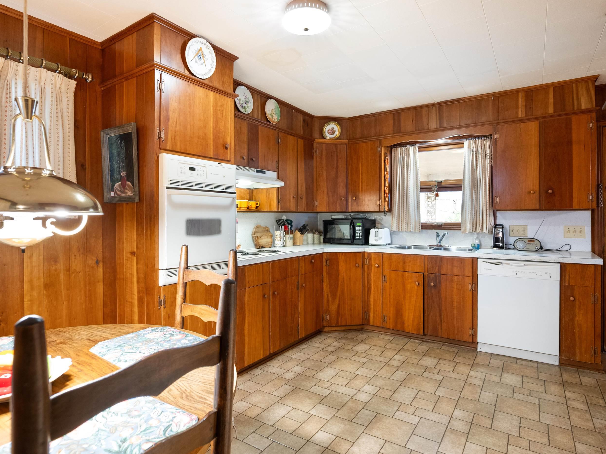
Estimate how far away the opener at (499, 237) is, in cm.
347.8
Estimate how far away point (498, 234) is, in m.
3.42
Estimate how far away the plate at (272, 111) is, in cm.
331.1
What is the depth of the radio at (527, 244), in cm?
331.5
